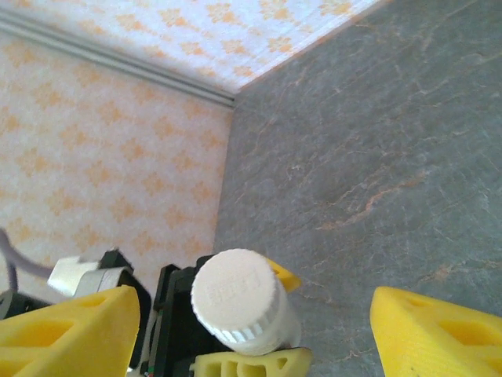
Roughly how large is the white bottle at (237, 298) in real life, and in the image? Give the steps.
Physical span ≈ 5.6 cm
Opposite edges: (217, 254), (263, 353)
Apparent span = sqrt((263 - 217)^2 + (353 - 254)^2) = 109 px
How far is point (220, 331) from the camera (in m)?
0.135
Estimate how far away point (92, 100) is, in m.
0.683
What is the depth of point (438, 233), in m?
0.309
